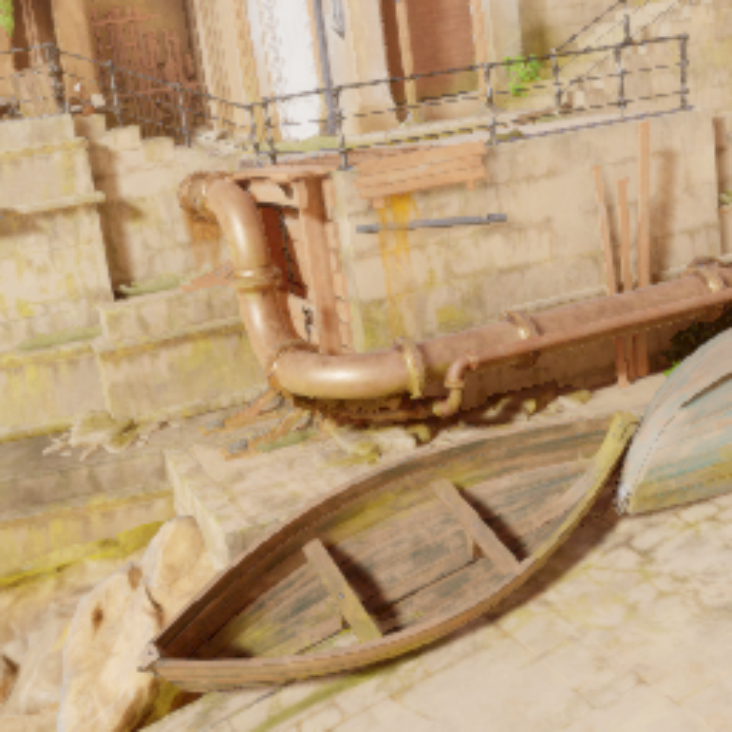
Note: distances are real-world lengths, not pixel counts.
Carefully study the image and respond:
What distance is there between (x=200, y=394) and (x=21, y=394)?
8.67ft

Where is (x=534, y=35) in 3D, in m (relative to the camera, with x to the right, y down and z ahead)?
(3.12, -6.38, 17.41)

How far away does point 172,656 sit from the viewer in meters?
8.60

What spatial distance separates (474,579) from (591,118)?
7581 millimetres

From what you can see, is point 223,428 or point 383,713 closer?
point 383,713

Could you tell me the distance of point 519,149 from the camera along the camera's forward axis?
11414 millimetres

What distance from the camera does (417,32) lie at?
16756 millimetres

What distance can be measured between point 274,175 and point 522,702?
6.22m

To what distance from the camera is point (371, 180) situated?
34.7 feet

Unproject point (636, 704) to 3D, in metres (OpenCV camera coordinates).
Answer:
(2.08, 2.64, 8.00)

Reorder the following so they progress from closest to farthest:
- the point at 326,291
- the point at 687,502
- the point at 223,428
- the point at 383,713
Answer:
the point at 383,713 → the point at 687,502 → the point at 326,291 → the point at 223,428

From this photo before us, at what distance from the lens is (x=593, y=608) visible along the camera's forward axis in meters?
9.16

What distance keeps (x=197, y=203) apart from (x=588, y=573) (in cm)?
677

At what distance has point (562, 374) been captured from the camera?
12.4 m

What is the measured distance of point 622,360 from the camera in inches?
487

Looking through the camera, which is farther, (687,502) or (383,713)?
(687,502)

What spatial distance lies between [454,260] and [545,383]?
2140 millimetres

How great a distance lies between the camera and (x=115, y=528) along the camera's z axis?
11.9 meters

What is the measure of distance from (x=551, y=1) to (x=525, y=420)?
31.7 feet

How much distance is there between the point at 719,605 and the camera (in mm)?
8819

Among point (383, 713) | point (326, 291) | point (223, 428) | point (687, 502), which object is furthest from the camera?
point (223, 428)

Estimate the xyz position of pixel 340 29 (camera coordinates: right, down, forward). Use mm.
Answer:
(-506, -6087, 15912)
